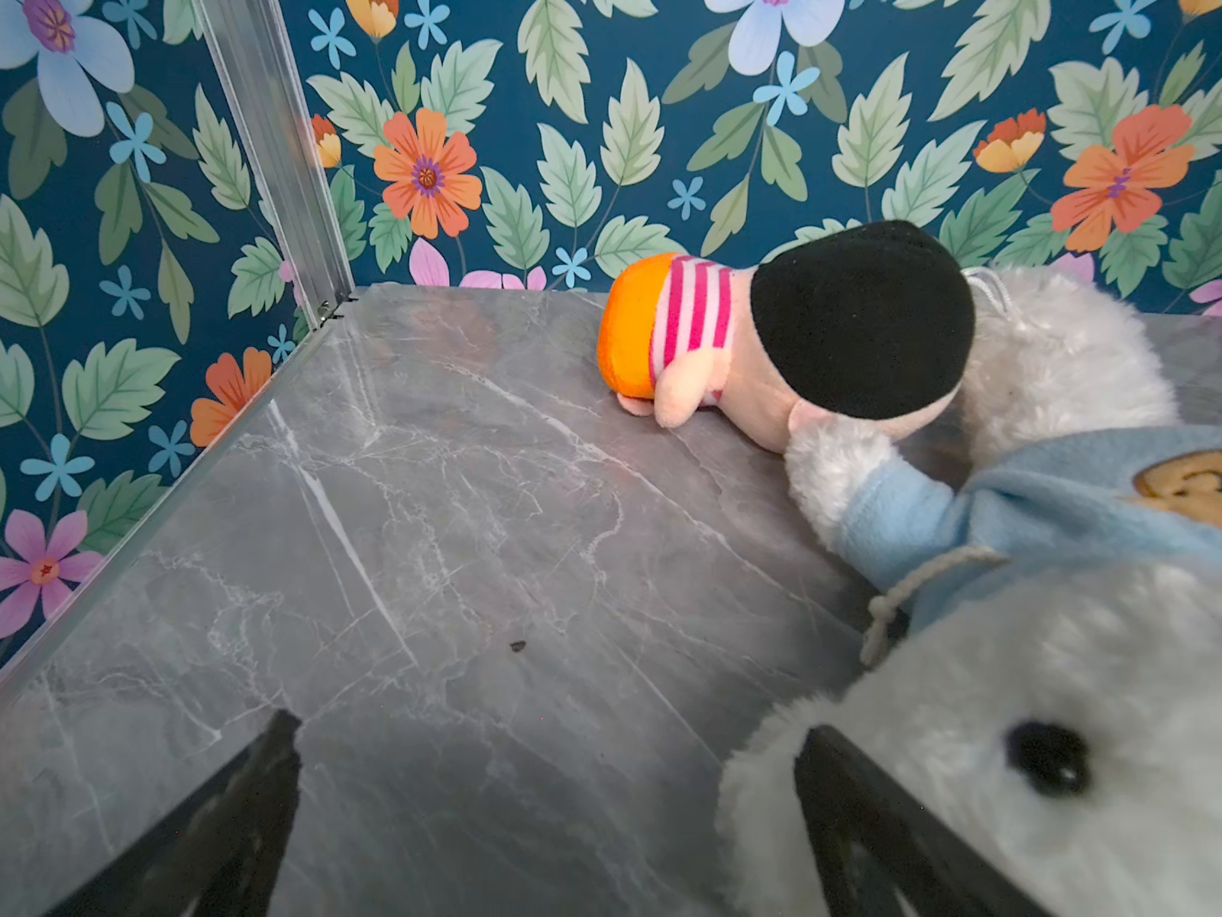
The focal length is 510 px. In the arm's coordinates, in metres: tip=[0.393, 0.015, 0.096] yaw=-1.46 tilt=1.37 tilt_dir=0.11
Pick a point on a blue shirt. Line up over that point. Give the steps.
Blue shirt: pixel (1165, 491)
Where the gripper would land: (566, 888)
Gap right in the picture ≈ 0.149 m
Gap up in the picture ≈ 0.050 m
Picture right, in the arm's axes = (cos(yaw), sin(yaw)) = (cos(-1.46), sin(-1.46)) = (0.111, -0.994)
Picture up, in the arm's axes = (-sin(yaw), cos(yaw)) = (0.994, 0.111)
Move = gap right × picture right + gap up × picture up = 0.149 × (0.111, -0.994) + 0.050 × (0.994, 0.111) = (0.066, -0.143) m
Goal = tip + move = (0.393, 0.015) + (0.066, -0.143) = (0.459, -0.128) m
Distance to move = √(0.066² + (-0.143)²) = 0.157 m
Lined up before moving (within 0.02 m)? 0.157 ≥ 0.02, so no
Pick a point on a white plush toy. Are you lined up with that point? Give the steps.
White plush toy: pixel (1094, 714)
Where the gripper would land: (566, 888)
Gap right in the picture ≈ 0.088 m
Gap up in the picture ≈ -0.002 m
Picture right, in the arm's axes = (cos(yaw), sin(yaw)) = (cos(-1.46), sin(-1.46)) = (0.111, -0.994)
Picture up, in the arm's axes = (-sin(yaw), cos(yaw)) = (0.994, 0.111)
Move = gap right × picture right + gap up × picture up = 0.088 × (0.111, -0.994) + (-0.002) × (0.994, 0.111) = (0.008, -0.088) m
Goal = tip + move = (0.393, 0.015) + (0.008, -0.088) = (0.401, -0.073) m
Distance to move = √(0.008² + (-0.088)²) = 0.088 m
Lined up (within 0.02 m)? 0.088 ≥ 0.02, so no
